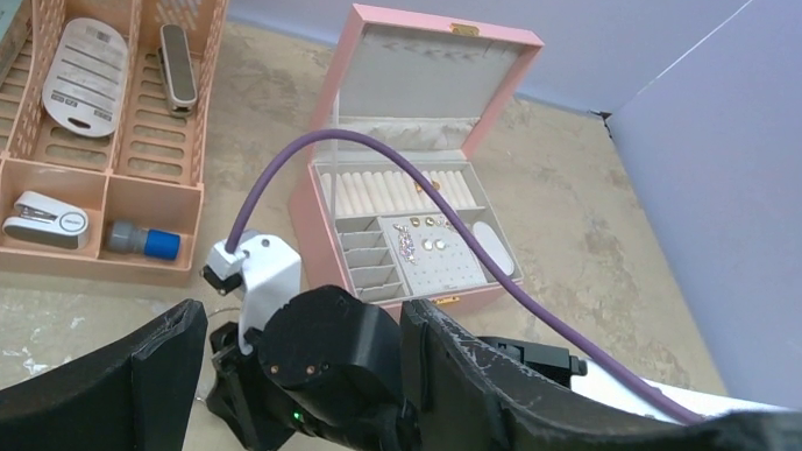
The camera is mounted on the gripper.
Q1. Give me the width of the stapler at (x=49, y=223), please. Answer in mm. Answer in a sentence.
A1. It measures about 41 mm.

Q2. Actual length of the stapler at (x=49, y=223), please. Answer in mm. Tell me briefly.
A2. Somewhere around 62 mm.

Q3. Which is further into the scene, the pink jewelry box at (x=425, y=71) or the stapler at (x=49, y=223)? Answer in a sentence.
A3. It would be the pink jewelry box.

